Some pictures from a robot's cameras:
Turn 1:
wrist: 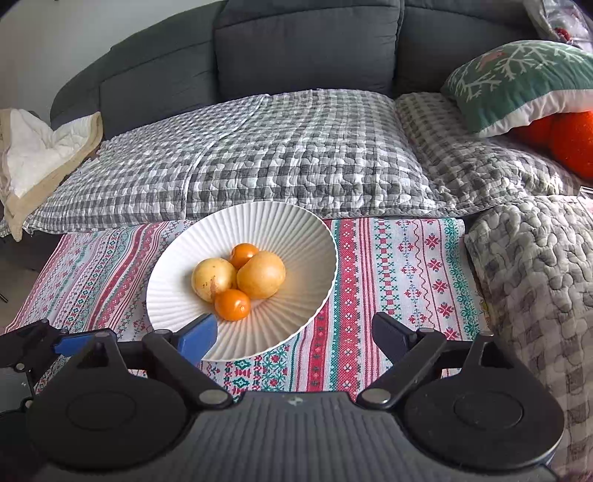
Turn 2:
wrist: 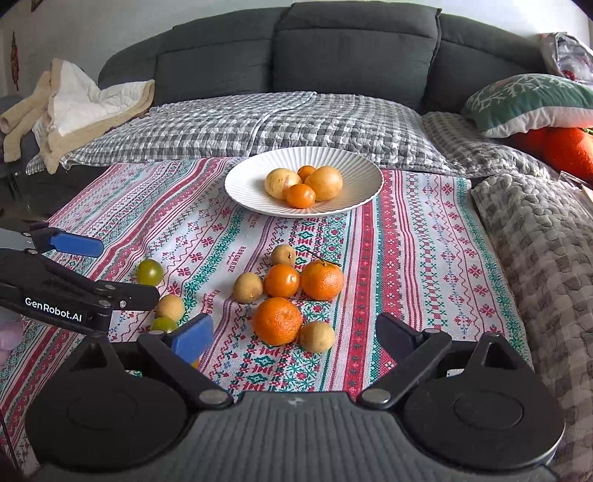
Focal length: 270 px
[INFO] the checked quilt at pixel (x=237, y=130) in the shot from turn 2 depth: 49.8 cm
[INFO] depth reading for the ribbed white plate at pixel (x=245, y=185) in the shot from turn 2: 36.6 cm
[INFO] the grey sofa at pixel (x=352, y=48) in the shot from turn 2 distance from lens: 71.7 cm
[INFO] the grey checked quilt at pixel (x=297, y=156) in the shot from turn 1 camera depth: 38.3 cm
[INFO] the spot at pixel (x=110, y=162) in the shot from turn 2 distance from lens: 60.2 cm
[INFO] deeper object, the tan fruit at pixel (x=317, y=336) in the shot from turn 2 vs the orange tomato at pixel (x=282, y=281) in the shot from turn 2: The orange tomato
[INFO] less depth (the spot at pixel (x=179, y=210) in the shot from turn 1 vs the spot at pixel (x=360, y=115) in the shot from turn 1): The spot at pixel (x=179, y=210) in the shot from turn 1
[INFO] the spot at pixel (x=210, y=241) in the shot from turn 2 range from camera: 32.1 cm
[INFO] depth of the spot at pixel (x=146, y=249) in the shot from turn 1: 38.5 cm
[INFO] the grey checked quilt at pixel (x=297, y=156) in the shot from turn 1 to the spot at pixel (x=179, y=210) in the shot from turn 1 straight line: 20.0 cm
